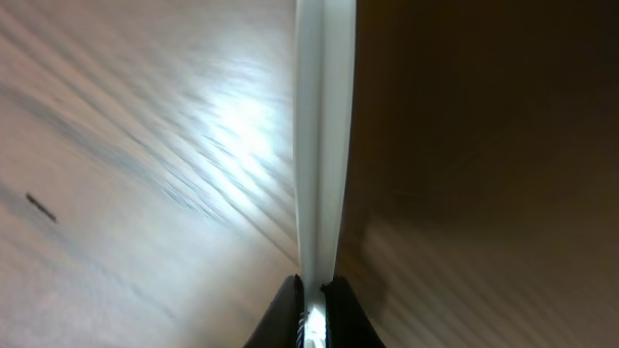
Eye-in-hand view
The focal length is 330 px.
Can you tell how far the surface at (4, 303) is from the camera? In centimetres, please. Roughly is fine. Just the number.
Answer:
17
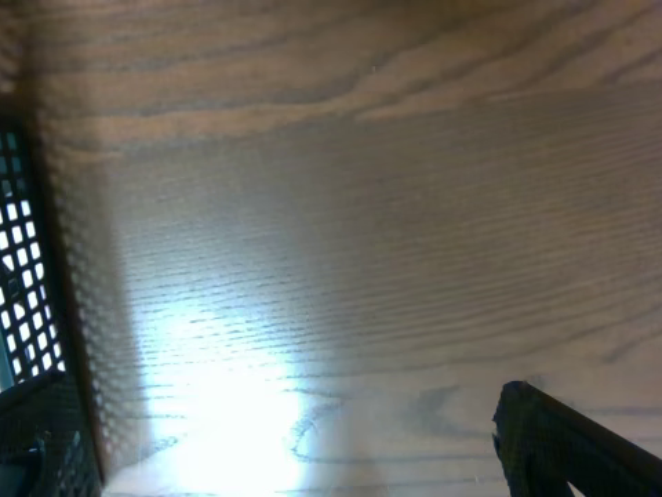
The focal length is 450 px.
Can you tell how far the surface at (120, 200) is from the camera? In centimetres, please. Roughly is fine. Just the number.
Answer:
26
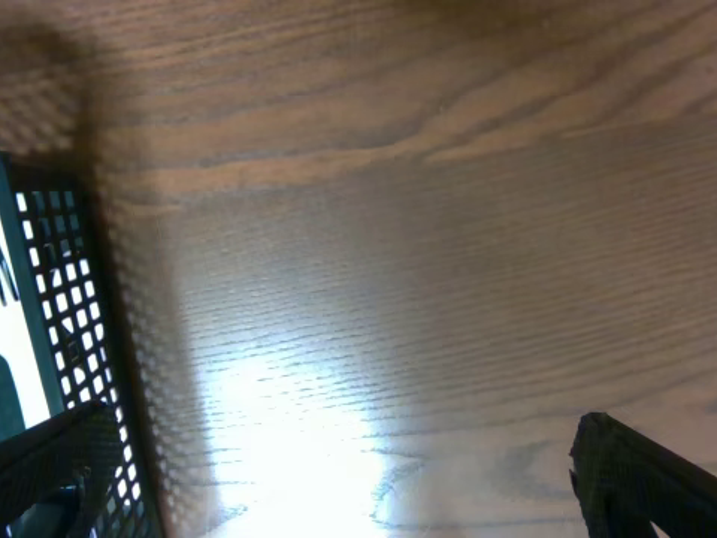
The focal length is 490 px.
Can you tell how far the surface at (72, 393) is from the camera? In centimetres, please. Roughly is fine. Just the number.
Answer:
22
